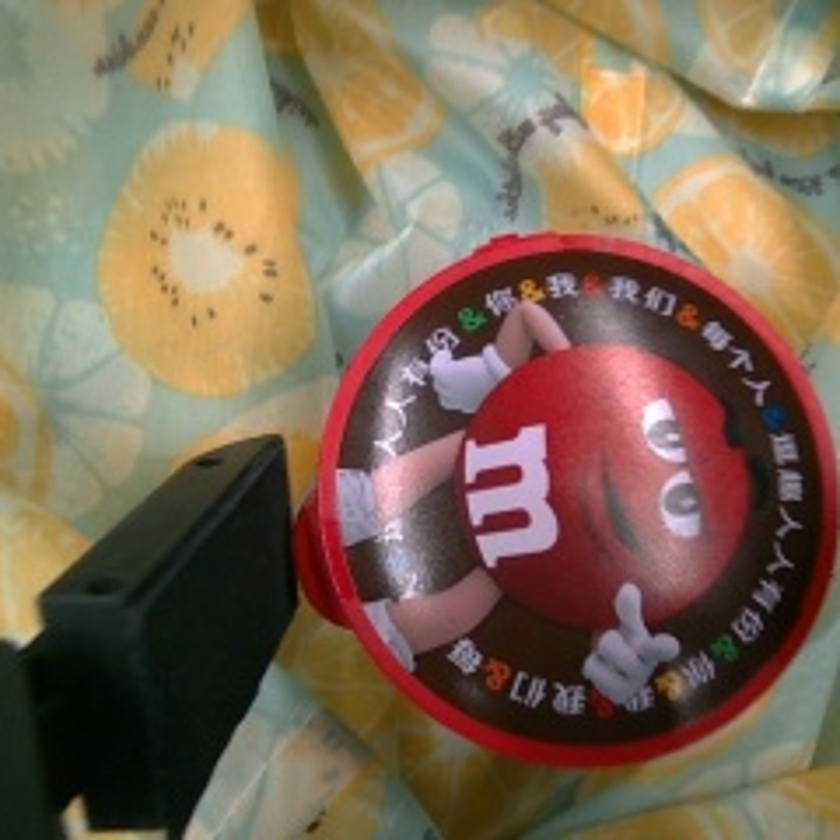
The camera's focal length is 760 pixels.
the round red candy tin seen at (565,540) grip opening: 6.2 cm.
